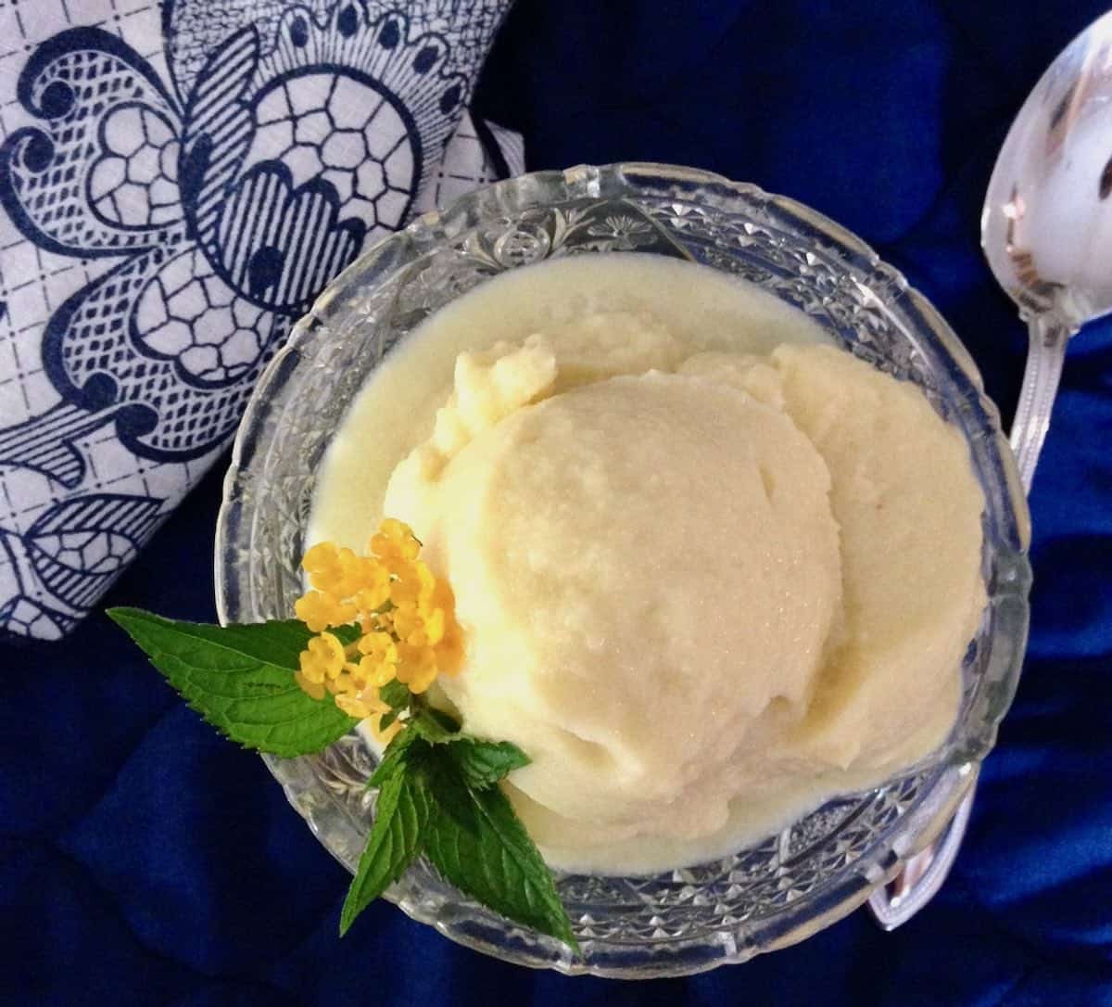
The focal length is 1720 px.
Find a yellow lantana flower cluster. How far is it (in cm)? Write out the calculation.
Position in the image: (380, 619)
Edges: (373, 729), (389, 517)
Span in the image = √((389 − 373)² + (729 − 517)²) = 213 px
Real span ≈ 2.9 cm
Depth = focal length × real span / span in the image = 1720 × 2.9 / 213 = 23.4 cm
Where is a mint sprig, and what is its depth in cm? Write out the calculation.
Position in the image: (405, 779)
Edges: (111, 608), (578, 949)
Span in the image = √((578 − 111)² + (949 − 608)²) = 578 px
Real span ≈ 8.6 cm
Depth = focal length × real span / span in the image = 1720 × 8.6 / 578 = 25.6 cm
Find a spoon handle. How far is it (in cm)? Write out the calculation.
Position in the image: (1024, 450)
Edges: (904, 922), (1051, 312)
Span in the image = √((1051 − 904)² + (922 − 312)²) = 627 px
Real span ≈ 11.5 cm
Depth = focal length × real span / span in the image = 1720 × 11.5 / 627 = 31.5 cm
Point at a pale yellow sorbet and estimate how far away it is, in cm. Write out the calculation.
Position in the image: (694, 579)
Edges: (410, 452), (955, 696)
Span in the image = √((955 − 410)² + (696 − 452)²) = 597 px
Real span ≈ 8.7 cm
Depth = focal length × real span / span in the image = 1720 × 8.7 / 597 = 25.1 cm
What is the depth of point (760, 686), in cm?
24.6
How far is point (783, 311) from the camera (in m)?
0.295
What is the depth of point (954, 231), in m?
0.325
